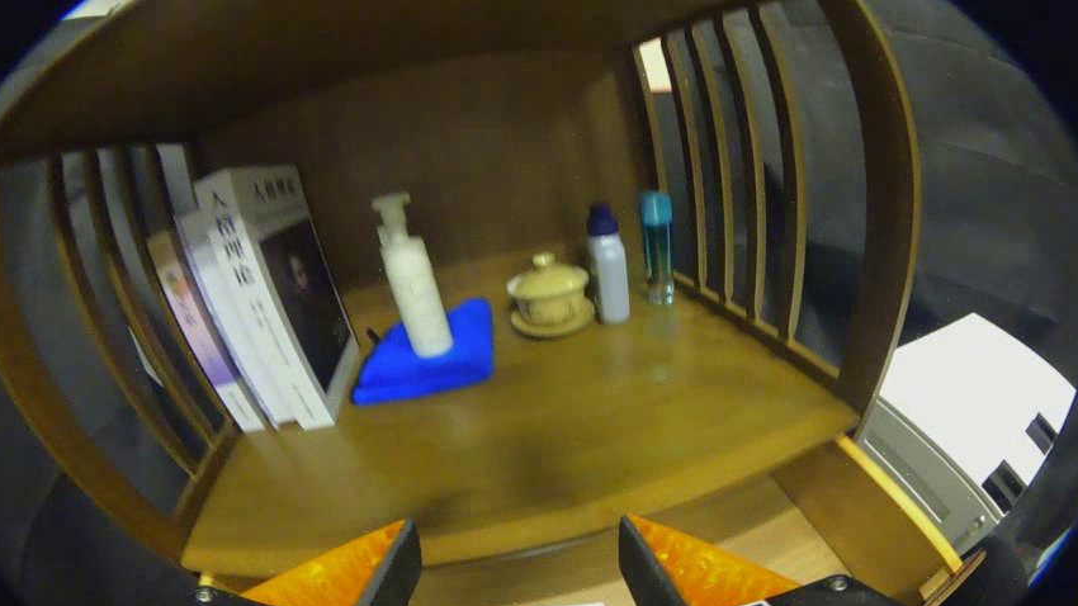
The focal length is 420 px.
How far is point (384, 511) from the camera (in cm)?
25.2
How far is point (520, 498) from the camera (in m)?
0.248
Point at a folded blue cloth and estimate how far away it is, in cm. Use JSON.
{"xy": [430, 356], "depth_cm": 39.7}
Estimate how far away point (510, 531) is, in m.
0.224
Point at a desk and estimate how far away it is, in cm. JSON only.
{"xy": [552, 449], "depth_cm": 28.4}
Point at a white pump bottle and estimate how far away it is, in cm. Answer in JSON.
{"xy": [412, 279], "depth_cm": 36.9}
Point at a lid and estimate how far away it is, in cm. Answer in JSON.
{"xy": [549, 279], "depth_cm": 40.1}
